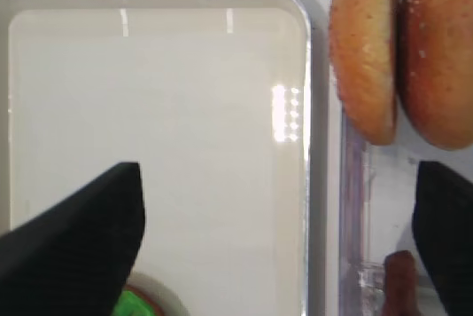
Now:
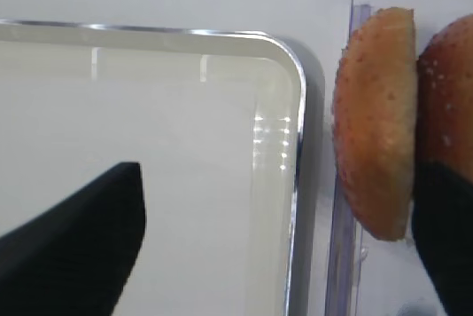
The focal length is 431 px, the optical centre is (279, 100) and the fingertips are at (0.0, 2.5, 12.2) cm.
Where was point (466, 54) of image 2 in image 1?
out of view
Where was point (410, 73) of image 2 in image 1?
out of view
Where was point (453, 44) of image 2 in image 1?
out of view
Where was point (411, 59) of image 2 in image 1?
out of view
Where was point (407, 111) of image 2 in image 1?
[382, 27]
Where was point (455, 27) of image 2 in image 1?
out of view
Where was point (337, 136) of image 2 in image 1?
[331, 57]
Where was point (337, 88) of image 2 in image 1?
[330, 18]
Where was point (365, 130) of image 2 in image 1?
[351, 46]
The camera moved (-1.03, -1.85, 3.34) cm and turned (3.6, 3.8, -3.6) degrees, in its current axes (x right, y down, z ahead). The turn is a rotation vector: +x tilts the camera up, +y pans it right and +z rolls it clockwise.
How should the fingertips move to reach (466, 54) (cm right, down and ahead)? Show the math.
Match in image 1: out of view, so can't triangulate
Estimated depth ≈ 15.2 cm
Right of the camera = (x - centre x) * depth / focal length = (466 - 279) * 15.2 / 431 = 6.6 cm
Down from the camera = (y - centre y) * depth / focal length = (54 - 100) * 15.2 / 431 = -1.6 cm
Offset = (right, down, depth) - fingertips = (6.6, -1.6, 15.2) - (0.0, 2.5, 12.2) = (6.6, -4.1, 3.0) cm
Between the fingers? no
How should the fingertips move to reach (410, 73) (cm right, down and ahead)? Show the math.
Match in image 1: out of view, so can't triangulate
Estimated depth ≈ 13.8 cm
Right of the camera = (x - centre x) * depth / focal length = (410 - 279) * 13.8 / 431 = 4.2 cm
Down from the camera = (y - centre y) * depth / focal length = (73 - 100) * 13.8 / 431 = -0.9 cm
Offset = (right, down, depth) - fingertips = (4.2, -0.9, 13.8) - (0.0, 2.5, 12.2) = (4.2, -3.4, 1.6) cm
Between the fingers? no
